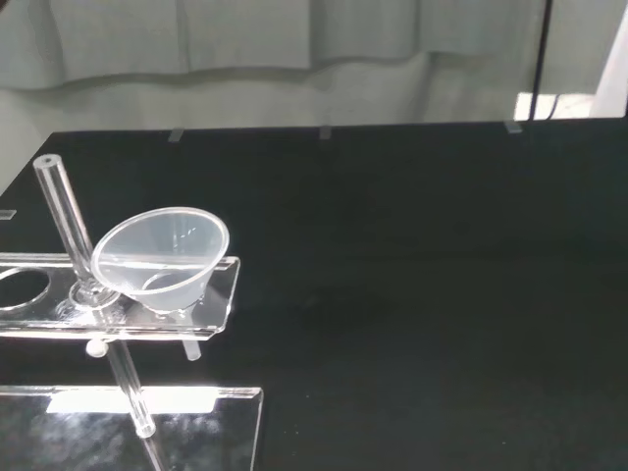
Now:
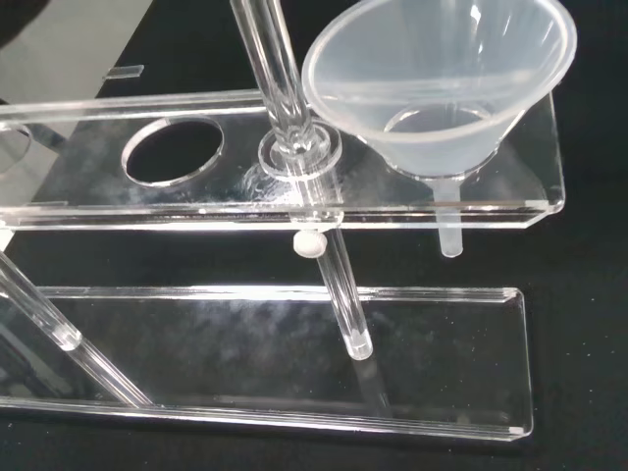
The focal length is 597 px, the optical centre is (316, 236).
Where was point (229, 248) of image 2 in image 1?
[61, 357]
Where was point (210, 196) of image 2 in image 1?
[34, 317]
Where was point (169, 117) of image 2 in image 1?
[18, 267]
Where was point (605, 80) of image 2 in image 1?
[346, 250]
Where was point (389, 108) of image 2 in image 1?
[149, 271]
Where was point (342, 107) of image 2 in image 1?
[118, 270]
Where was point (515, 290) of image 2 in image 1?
[259, 389]
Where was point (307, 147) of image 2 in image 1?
[100, 290]
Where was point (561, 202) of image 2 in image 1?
[222, 327]
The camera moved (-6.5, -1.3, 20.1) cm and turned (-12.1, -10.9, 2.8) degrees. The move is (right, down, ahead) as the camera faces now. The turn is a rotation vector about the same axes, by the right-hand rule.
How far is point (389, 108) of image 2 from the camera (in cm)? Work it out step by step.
Match in image 1: (149, 271)
Lens distortion: small
Without the rotation = (149, 271) rotated by (12.1, 10.9, -2.8) degrees = (265, 150)
Shift in x = 265 - 389 = -124 px
Pixels from centre = 265 - 316 = -51 px
Depth = (focal length × move right - pixels from centre × move ahead) / shift = (597 × (-6.5) - (-51) × 20.1) / (-124) = (-3880.5 - (-1025.1)) / (-124) = -2855.4 / (-124) = 23.0 cm
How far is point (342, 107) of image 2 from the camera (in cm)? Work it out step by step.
Match in image 1: (118, 270)
Lens distortion: small
Without the rotation = (118, 270) rotated by (12.1, 10.9, -2.8) degrees = (236, 151)
Shift in x = 236 - 342 = -106 px
Pixels from centre = 236 - 316 = -80 px
Depth = (focal length × move right - pixels from centre × move ahead) / shift = (597 × (-6.5) - (-80) × 20.1) / (-106) = (-3880.5 - (-1608)) / (-106) = -2272.5 / (-106) = 21.4 cm
